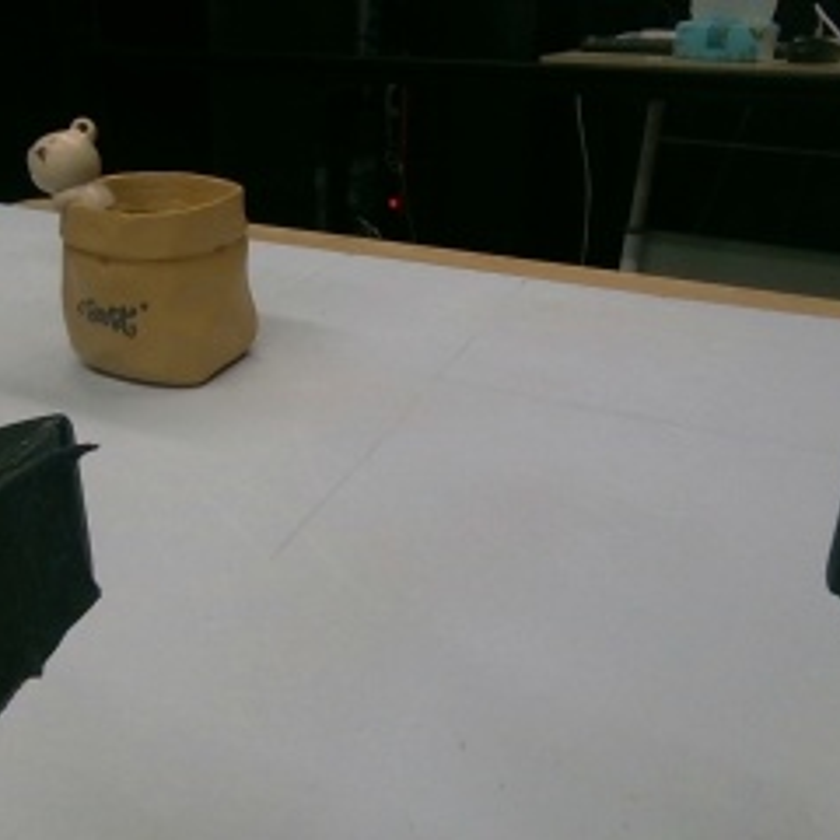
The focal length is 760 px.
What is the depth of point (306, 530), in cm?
24.4
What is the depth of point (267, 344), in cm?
37.3
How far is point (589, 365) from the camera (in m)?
0.35
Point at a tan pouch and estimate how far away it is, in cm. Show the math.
Position in the image: (159, 278)
Edge pixels: (63, 284), (245, 276)
Apparent size = sqrt((245 - 63)**2 + (284 - 276)**2) = 182 px
Physical size ~ 7.7 cm
Depth = focal length * physical size / apparent size = 760 * 7.7 / 182 = 32.2 cm
